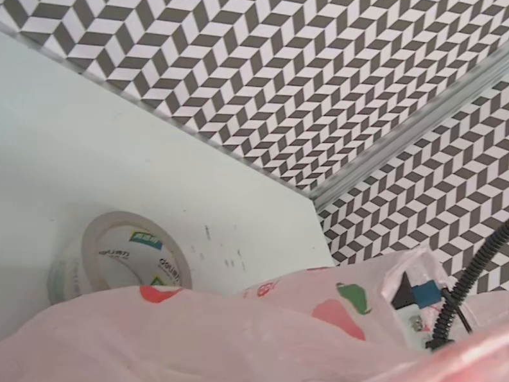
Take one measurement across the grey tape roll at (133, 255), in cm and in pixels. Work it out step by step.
Physical size ≈ 10.2 cm
Edge pixels: (57, 260), (178, 246)
Apparent size = √((178 - 57)² + (260 - 246)²) = 122 px
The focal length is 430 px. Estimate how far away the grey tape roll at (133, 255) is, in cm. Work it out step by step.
Depth = focal length · physical size / apparent size = 430 · 10.2 / 122 = 36.0 cm
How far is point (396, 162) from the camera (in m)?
0.82
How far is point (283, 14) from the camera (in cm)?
54.9
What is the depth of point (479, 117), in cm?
74.5
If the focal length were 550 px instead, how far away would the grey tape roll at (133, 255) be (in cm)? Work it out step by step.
Depth = focal length · physical size / apparent size = 550 · 10.2 / 122 = 46.0 cm
